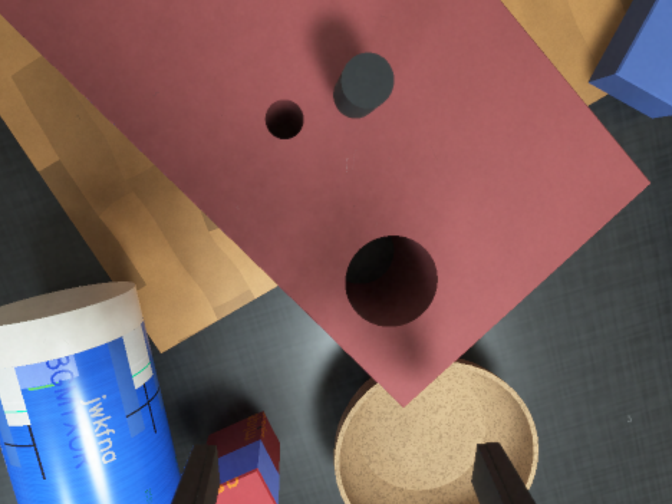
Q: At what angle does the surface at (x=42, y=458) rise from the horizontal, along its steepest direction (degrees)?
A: 7
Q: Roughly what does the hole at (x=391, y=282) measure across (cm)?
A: 3.1
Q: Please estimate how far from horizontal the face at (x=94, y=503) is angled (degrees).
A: 17
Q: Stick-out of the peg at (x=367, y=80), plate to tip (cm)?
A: 2.4
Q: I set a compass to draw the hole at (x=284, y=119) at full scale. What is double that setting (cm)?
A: 1.2
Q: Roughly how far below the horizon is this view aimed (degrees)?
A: 80
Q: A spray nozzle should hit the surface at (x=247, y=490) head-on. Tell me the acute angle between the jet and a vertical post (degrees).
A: 0
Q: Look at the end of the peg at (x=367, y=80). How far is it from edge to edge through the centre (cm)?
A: 1.4
